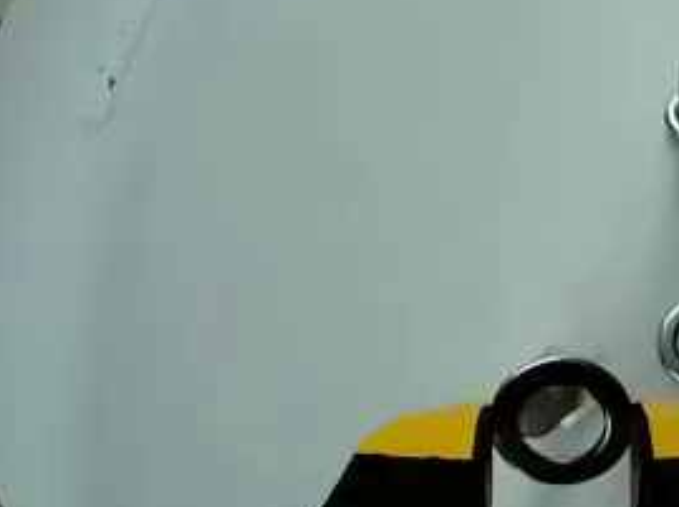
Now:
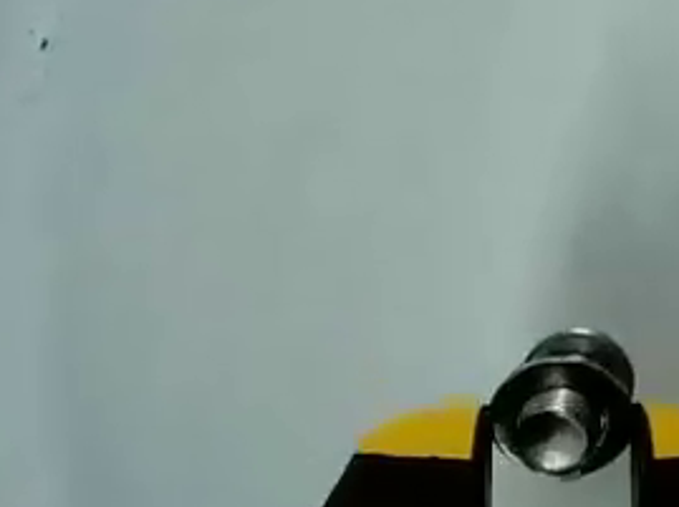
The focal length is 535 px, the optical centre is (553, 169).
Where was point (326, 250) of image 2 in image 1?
[345, 288]
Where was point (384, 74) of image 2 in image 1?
[406, 147]
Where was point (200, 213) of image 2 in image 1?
[241, 245]
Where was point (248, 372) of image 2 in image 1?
[265, 382]
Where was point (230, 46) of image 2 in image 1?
[280, 109]
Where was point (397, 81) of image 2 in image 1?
[416, 155]
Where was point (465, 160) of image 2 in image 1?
[465, 224]
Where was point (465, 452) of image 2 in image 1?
on the gripper
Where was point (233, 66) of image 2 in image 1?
[281, 126]
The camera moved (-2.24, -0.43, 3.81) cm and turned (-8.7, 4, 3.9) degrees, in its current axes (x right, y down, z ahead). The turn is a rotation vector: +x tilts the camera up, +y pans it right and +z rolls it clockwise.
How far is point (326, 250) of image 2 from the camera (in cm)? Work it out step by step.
In image 1: (345, 288)
Lens distortion: too large to triangulate
Depth ≈ 19.5 cm
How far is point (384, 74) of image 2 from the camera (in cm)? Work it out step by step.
In image 1: (406, 147)
Lens distortion: too large to triangulate
Depth ≈ 20.2 cm
